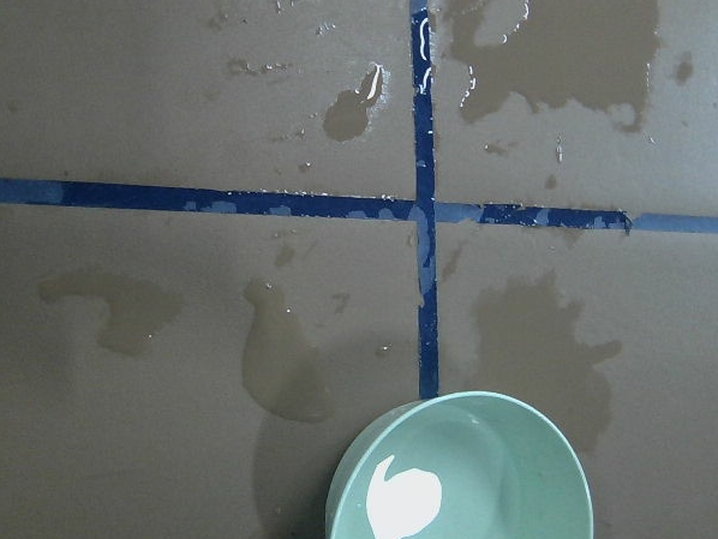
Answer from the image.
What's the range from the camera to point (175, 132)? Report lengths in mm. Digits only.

237

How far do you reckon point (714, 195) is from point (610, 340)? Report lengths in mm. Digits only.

118

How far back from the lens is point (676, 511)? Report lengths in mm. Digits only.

313

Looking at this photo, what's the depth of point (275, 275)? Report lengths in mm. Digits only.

248

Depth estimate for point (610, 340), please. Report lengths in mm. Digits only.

305

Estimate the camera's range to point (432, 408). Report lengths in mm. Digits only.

243

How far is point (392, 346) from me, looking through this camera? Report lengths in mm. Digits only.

264

